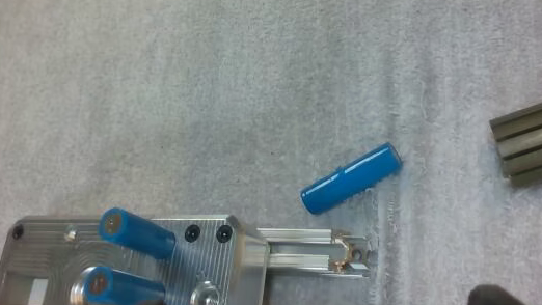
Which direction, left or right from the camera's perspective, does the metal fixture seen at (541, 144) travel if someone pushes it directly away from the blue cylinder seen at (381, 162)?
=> Right.
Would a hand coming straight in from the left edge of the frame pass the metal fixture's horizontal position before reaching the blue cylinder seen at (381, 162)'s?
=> No.
